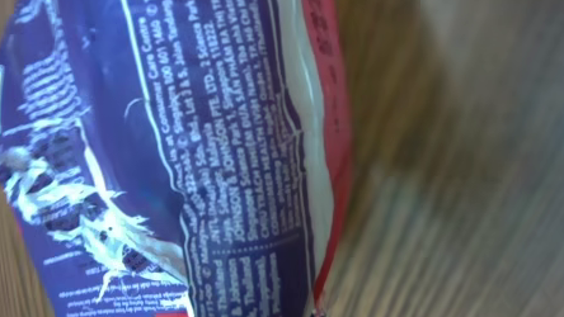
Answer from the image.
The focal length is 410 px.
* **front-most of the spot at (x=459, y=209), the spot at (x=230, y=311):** the spot at (x=230, y=311)
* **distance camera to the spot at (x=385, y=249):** 15.5 cm
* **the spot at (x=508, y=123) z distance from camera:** 12.6 cm
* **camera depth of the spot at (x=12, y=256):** 24.1 cm
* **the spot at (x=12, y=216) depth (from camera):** 22.6 cm
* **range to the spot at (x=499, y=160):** 13.1 cm
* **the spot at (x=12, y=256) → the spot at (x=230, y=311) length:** 24.0 cm
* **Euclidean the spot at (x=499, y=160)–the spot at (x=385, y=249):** 5.0 cm
